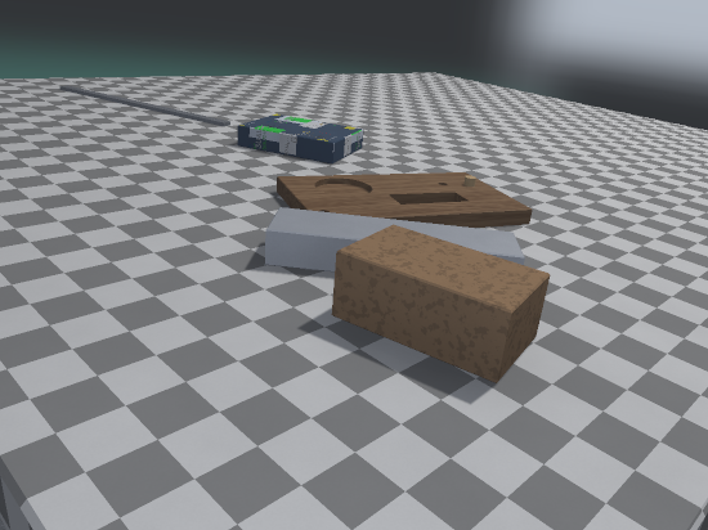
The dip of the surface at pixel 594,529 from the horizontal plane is 0 deg.
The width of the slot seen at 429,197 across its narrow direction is 2 centimeters.
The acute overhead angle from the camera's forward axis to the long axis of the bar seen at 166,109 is 64 deg.
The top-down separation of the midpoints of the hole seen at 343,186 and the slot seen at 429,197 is 6 centimeters.
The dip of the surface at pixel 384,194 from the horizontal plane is 1 deg.
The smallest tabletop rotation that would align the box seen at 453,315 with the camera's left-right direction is 35 deg.
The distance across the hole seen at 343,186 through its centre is 4 centimeters.
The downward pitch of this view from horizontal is 24 deg.
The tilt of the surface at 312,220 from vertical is 90 deg.
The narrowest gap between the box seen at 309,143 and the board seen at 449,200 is 7 centimeters.
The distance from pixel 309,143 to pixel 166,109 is 21 centimeters.
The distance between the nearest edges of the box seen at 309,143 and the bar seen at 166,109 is 5 centimeters.
